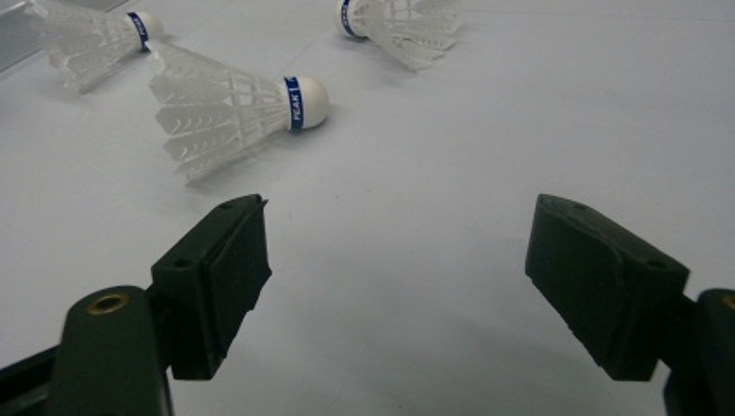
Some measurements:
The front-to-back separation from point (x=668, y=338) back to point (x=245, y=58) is 20 cm.
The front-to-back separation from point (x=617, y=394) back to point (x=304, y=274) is 4 cm.
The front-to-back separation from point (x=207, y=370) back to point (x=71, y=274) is 9 cm.
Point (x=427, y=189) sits 16 cm from the camera.
